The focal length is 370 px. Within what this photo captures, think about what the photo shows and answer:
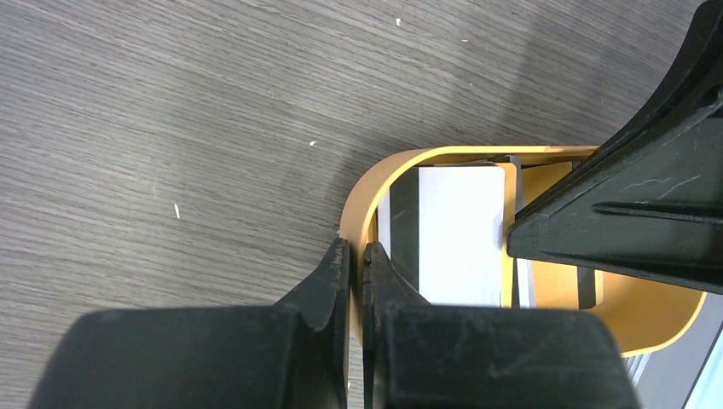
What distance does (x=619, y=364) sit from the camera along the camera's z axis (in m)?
0.032

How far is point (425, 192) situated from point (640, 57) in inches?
6.56

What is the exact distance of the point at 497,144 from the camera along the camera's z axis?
0.199 meters

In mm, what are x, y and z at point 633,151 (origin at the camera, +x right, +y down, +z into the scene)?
(92, -19, 123)

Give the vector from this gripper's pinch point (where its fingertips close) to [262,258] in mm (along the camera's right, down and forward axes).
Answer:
(-46, 7, 30)

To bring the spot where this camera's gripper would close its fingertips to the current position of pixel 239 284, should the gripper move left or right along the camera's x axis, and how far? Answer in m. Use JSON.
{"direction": "left", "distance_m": 0.057}

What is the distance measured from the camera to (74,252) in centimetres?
16.0

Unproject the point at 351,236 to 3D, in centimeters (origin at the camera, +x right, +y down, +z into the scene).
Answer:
(-0.4, 1.1, 14.1)

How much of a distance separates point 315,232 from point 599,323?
0.511 ft

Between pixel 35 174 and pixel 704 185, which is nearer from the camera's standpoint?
pixel 704 185

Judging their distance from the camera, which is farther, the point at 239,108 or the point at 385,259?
the point at 239,108

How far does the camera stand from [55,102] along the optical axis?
5.99 inches

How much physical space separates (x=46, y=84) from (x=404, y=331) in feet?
0.619

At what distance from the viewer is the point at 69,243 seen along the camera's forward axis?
0.160m

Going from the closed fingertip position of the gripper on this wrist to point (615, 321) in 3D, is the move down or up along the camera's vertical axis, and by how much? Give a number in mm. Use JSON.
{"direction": "down", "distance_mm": 41}

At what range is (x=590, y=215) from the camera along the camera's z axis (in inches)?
5.23

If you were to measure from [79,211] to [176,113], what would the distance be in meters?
0.060

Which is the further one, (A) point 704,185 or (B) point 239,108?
(B) point 239,108

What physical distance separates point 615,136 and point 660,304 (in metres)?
0.096

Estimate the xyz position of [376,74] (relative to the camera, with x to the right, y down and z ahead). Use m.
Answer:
(0.007, -0.065, 0.180)

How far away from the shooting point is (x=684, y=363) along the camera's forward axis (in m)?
0.232

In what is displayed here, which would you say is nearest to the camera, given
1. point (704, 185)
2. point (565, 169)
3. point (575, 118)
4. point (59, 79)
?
point (704, 185)

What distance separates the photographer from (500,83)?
195mm

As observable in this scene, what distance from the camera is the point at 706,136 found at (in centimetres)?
11.3

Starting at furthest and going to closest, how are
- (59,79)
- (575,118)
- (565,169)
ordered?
(575,118)
(565,169)
(59,79)

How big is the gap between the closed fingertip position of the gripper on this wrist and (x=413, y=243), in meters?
0.029

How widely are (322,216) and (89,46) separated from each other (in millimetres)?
122
